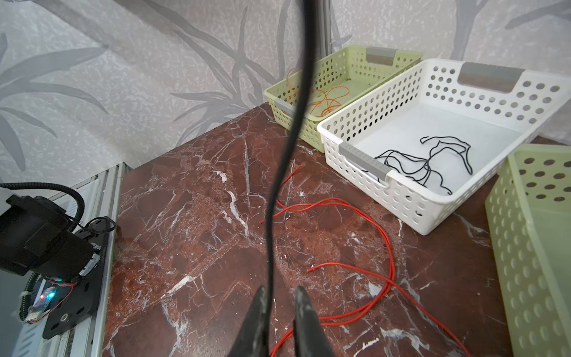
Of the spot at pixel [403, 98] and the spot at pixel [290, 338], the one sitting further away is the spot at pixel [403, 98].
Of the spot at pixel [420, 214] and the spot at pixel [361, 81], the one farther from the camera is the spot at pixel [361, 81].
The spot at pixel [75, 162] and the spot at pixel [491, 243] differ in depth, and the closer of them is the spot at pixel [491, 243].
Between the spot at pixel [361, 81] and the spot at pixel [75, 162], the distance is 81.6 centimetres.
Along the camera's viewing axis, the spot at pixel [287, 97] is 52.9 centimetres out.
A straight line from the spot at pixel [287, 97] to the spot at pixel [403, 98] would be 26.5 centimetres long.
